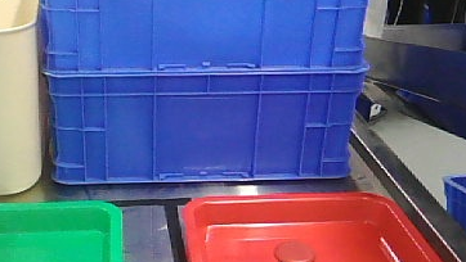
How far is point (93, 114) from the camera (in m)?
0.825
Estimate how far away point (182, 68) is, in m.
0.805
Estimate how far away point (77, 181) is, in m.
0.859
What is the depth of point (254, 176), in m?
0.872
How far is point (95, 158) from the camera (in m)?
0.853
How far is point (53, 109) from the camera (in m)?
0.838
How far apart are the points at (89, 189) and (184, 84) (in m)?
0.193
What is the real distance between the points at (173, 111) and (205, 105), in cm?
4.3
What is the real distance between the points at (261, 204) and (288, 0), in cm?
25.3
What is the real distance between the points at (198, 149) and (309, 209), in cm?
17.0
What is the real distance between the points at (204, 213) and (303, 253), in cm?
19.0
